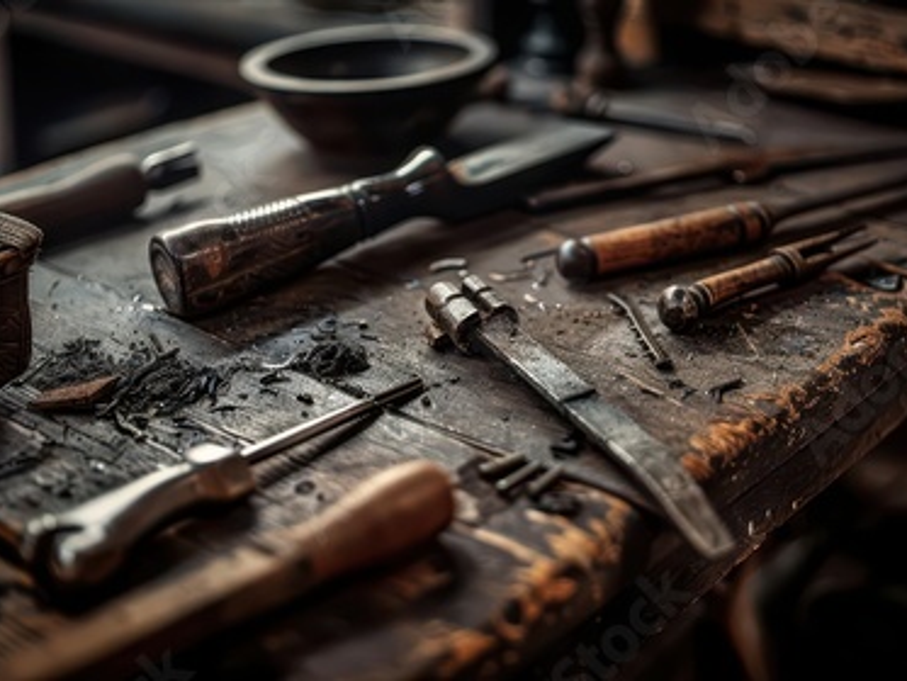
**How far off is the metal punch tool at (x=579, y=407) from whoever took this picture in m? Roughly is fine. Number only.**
0.75

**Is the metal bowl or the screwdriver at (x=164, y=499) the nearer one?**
screwdriver

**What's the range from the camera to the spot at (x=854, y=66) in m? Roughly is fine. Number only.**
1.21

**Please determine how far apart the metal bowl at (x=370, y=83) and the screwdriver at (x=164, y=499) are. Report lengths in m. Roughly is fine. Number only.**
0.42

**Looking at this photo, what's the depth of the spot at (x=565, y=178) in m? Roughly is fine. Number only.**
1.04

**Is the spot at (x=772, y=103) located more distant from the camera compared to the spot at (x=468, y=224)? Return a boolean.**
True

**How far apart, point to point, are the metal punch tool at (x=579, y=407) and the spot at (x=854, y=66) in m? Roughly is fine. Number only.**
0.56

